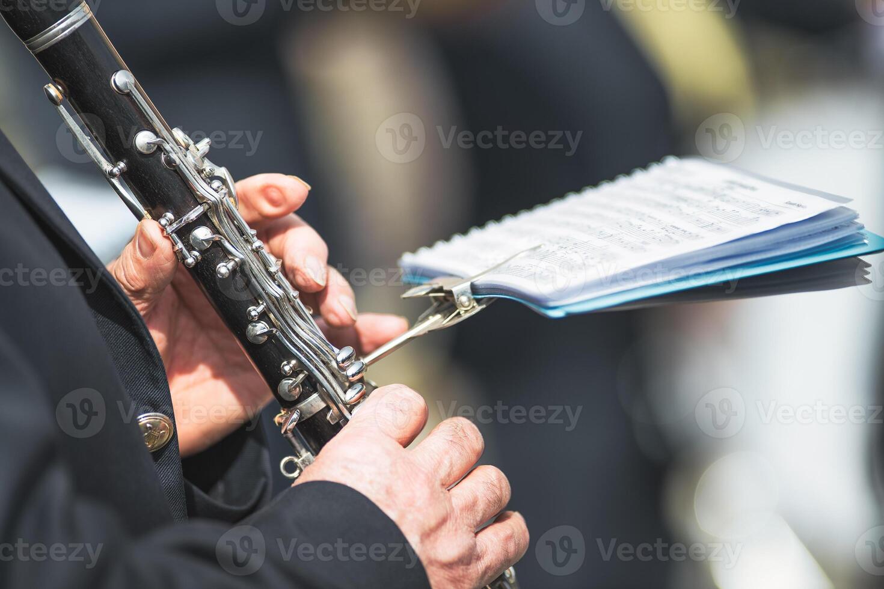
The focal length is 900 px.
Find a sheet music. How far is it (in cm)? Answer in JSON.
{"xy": [626, 232], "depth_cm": 35.6}
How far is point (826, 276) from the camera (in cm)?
34.2
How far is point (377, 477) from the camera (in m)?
0.300
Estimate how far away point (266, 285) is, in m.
0.349
